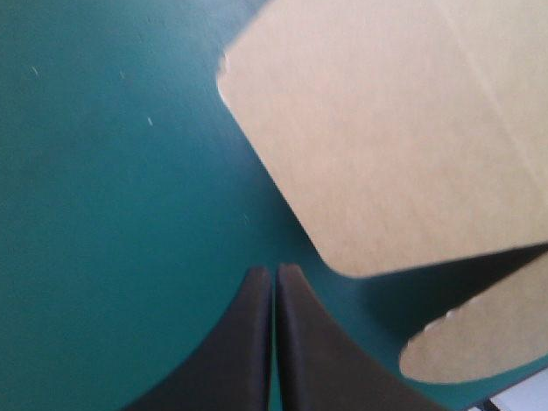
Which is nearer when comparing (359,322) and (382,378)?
(382,378)

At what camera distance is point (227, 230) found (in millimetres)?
267

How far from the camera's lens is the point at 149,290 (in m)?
0.269

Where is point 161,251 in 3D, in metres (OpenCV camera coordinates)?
(-0.069, 0.029, 0.268)

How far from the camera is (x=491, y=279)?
0.861 ft

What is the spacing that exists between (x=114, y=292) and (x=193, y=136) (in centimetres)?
10.8

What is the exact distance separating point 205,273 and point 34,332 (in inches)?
4.46

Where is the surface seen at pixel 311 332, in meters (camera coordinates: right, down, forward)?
(0.007, 0.024, 0.084)

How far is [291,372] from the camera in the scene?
2.90 inches

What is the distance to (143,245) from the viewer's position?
0.880ft

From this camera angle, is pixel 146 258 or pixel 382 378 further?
pixel 146 258

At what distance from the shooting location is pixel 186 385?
0.067 meters

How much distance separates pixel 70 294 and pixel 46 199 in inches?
2.40

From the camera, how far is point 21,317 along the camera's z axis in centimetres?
27.5

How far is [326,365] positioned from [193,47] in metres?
0.235

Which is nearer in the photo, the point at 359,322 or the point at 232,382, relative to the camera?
the point at 232,382

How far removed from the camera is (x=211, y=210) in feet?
0.874

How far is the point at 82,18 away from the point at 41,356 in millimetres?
211

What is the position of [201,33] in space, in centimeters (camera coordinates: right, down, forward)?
(-4.4, -10.6, 26.2)

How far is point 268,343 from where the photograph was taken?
0.312 feet

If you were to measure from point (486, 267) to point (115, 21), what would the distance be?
0.270 metres
